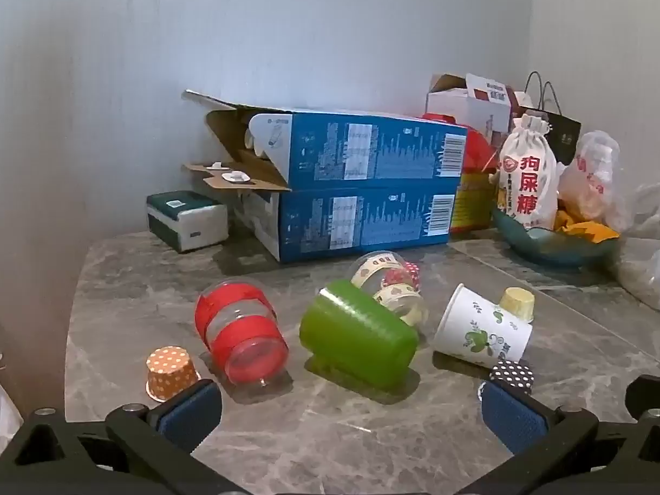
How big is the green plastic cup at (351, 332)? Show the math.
Actual size ≈ 9.4 cm
Opposite edges: (312, 304), (406, 371)
Size in pixels = √((406 − 312)² + (371 − 304)²) = 115 px
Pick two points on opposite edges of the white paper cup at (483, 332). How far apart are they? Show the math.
Actual size ≈ 5.6 cm
Opposite edges: (470, 361), (496, 305)
Size in pixels = √((496 − 470)² + (361 − 305)²) = 62 px
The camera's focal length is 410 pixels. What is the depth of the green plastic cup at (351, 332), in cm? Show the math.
Depth = focal length × actual size ÷ size in pixels = 410 × 9.4 ÷ 115 = 33.5 cm
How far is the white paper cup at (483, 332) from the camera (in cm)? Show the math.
Depth = focal length × actual size ÷ size in pixels = 410 × 5.6 ÷ 62 = 37.0 cm
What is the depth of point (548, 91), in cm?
93.4
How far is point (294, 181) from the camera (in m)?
0.49
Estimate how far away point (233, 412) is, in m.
0.29
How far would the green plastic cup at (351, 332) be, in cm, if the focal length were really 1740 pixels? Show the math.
Depth = focal length × actual size ÷ size in pixels = 1740 × 9.4 ÷ 115 = 142.2 cm
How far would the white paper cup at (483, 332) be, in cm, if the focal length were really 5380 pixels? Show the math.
Depth = focal length × actual size ÷ size in pixels = 5380 × 5.6 ÷ 62 = 485.9 cm
